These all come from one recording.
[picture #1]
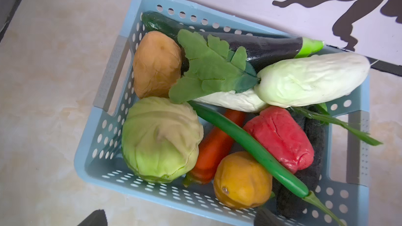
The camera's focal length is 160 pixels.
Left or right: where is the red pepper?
right

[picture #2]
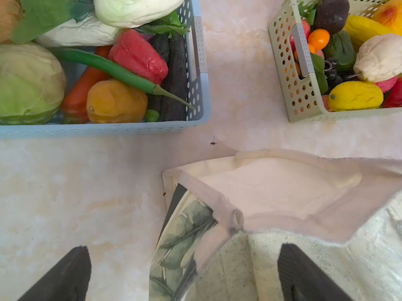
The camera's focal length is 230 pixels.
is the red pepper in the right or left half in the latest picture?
left

